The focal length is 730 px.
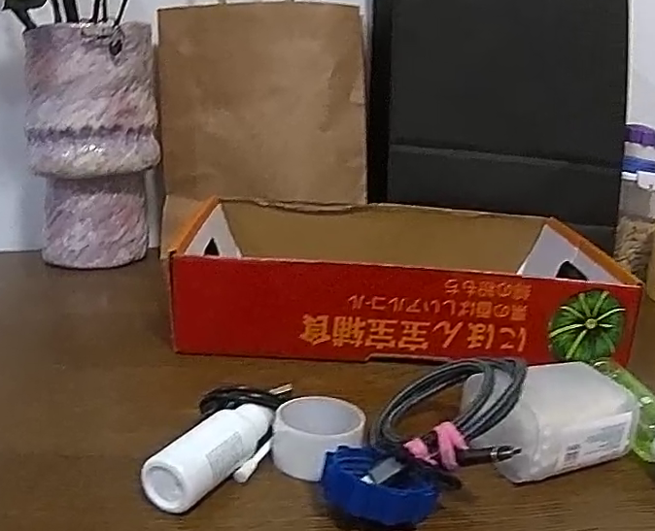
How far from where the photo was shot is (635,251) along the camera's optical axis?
0.764m

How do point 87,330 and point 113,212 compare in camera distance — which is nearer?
point 87,330

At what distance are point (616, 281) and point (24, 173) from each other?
2.034 ft

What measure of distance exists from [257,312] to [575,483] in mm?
235

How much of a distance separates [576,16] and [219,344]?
0.497 metres

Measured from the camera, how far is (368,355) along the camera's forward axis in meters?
0.498

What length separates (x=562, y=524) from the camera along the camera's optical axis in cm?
32.4

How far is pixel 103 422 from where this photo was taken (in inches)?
15.51

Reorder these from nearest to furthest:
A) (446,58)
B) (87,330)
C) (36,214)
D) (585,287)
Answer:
(585,287)
(87,330)
(446,58)
(36,214)

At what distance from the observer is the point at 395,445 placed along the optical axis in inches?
13.23

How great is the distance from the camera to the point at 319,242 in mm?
709

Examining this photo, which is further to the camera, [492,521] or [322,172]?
[322,172]

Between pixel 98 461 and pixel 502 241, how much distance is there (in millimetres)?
480

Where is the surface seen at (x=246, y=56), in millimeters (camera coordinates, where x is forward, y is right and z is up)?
(716, -76, 214)

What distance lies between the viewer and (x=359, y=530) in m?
0.309

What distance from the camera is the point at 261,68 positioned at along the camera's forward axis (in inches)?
28.21

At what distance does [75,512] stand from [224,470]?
74 mm

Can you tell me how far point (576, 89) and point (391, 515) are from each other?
1.797ft

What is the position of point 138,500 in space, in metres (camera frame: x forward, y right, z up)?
(0.319, -0.088, -0.110)

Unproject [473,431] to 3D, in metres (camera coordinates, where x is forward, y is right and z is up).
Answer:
(0.335, 0.071, -0.076)

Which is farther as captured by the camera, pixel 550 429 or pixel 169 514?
pixel 550 429

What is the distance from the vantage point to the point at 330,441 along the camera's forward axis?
13.49 inches

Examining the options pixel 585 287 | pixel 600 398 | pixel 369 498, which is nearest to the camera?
pixel 369 498
